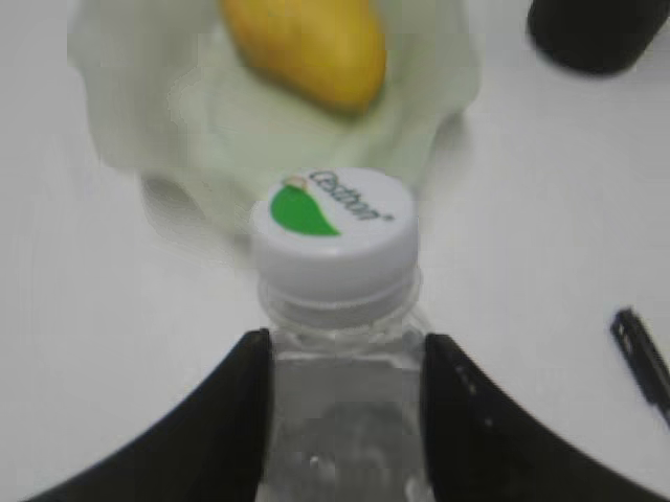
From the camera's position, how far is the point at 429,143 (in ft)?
0.911

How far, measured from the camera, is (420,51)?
30.3cm

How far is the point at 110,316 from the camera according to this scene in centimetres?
27.2

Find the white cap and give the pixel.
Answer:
(333,230)

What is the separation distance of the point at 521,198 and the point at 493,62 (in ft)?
0.388

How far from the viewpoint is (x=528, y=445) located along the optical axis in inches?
2.92

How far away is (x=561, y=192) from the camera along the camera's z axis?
315 mm

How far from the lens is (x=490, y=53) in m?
0.378

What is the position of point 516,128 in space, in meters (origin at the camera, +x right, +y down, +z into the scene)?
(0.120, -0.069, 0.342)

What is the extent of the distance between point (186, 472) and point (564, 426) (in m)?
0.226

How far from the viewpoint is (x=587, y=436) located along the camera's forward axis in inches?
9.48

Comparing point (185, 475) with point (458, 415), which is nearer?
point (185, 475)

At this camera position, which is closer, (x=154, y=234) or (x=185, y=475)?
(x=185, y=475)

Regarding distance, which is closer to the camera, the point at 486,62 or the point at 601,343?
the point at 601,343

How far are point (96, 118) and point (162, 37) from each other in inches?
2.87

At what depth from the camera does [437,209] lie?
12.13 inches

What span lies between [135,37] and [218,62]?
2.05 inches

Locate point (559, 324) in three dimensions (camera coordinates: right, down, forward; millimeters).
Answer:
(117, 48, 271)
